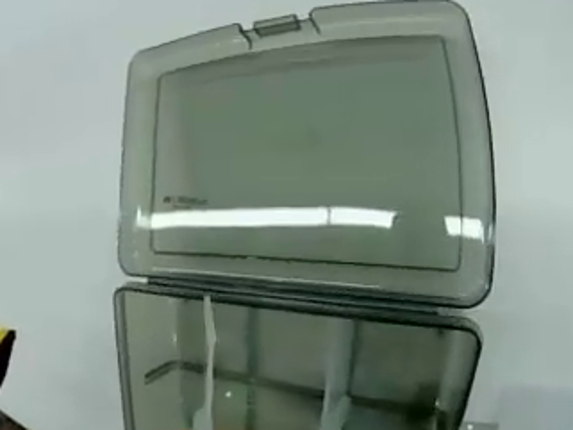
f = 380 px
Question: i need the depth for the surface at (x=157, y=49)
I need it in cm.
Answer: 17.0 centimetres.

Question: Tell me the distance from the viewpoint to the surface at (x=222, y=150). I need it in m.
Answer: 0.165 metres.

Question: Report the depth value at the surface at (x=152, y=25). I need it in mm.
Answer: 209 millimetres.

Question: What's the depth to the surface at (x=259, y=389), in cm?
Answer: 18.8 centimetres.

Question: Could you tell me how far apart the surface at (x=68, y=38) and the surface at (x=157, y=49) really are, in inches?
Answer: 5.3 inches.

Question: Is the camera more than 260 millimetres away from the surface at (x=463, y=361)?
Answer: No.

